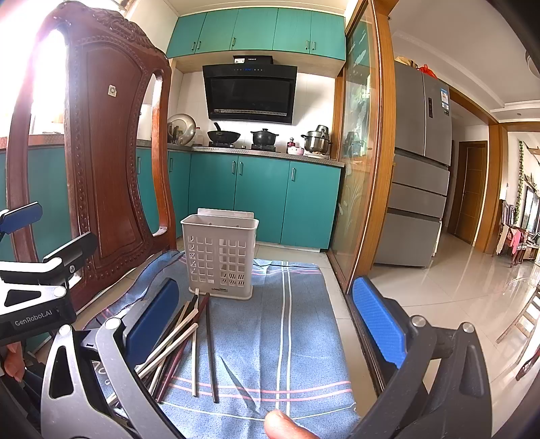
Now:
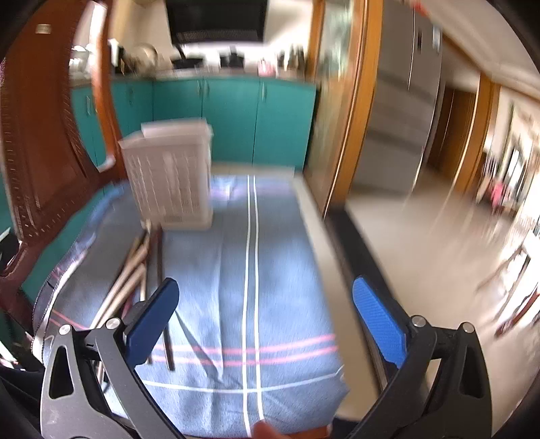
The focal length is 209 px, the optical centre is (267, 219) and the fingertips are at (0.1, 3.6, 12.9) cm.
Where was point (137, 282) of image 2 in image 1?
[188, 336]
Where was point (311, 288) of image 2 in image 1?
[333, 348]
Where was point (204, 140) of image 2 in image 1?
[254, 229]
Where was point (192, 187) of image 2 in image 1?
[240, 265]
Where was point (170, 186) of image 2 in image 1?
[221, 263]
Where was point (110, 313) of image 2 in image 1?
[162, 357]
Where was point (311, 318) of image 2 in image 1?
[331, 369]
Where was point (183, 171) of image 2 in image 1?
[234, 251]
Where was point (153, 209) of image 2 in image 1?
[202, 279]
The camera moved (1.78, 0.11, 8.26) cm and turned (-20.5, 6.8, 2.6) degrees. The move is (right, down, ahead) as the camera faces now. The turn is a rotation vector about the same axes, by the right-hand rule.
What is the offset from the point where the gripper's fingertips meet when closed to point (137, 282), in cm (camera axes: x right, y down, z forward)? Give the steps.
Match in image 1: (188, 336)
Lens distortion: too large to triangulate
Depth: about 23.1 cm
Right of the camera: about -17.5 cm
Down from the camera: about 8.4 cm
From the fingertips = (right, down, depth) - fingertips = (-17.5, 8.4, 23.1) - (0.1, 3.6, 12.9) = (-17.6, 4.8, 10.2) cm
Would the fingertips close on that exact spot? no
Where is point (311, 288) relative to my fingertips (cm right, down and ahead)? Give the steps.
Match in image 1: (333, 348)
Lens distortion: too large to triangulate
Depth: about 24.7 cm
Right of the camera: about 5.5 cm
Down from the camera: about 8.6 cm
From the fingertips = (right, down, depth) - fingertips = (5.5, 8.6, 24.7) - (0.1, 3.6, 12.9) = (5.4, 5.0, 11.8) cm
Would the fingertips close on that exact spot? no
